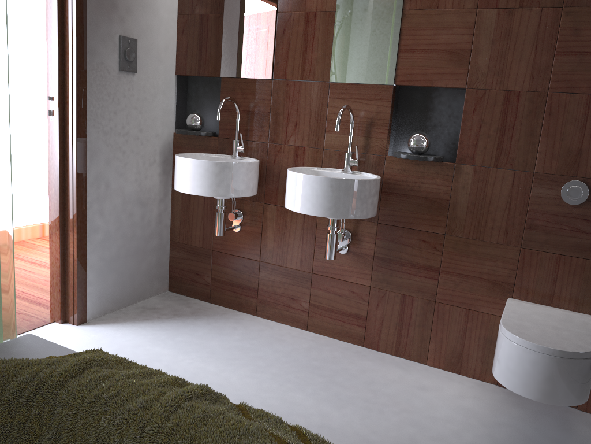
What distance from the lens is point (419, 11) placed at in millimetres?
2212

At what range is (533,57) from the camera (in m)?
2.03

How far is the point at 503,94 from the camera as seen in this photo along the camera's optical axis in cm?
210

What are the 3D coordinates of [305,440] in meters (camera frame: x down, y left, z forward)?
(0.43, -0.02, 1.01)

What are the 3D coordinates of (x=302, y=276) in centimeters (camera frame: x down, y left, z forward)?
(28, -4, 266)

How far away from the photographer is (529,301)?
216 centimetres

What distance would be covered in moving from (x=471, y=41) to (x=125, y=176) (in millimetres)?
1771

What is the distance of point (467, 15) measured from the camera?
6.97 feet

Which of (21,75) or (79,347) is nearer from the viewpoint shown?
(79,347)

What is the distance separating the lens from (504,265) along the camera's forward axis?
2.19 m

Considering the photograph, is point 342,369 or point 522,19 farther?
point 342,369

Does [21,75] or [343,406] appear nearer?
[343,406]

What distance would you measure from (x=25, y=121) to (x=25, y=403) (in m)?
3.32

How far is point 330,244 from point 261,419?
1.36 m

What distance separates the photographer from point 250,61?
2.62m

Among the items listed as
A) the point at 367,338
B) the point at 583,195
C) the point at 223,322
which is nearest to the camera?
the point at 583,195

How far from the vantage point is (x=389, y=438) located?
6.01 ft

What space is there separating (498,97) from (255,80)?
119 centimetres

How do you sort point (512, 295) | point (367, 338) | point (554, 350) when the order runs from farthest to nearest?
point (367, 338)
point (512, 295)
point (554, 350)

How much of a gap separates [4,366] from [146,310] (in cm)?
171

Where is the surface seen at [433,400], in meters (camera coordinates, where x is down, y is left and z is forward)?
(0.74, -0.57, 2.11)

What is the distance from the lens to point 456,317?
7.62ft

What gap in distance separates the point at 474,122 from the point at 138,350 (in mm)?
1791
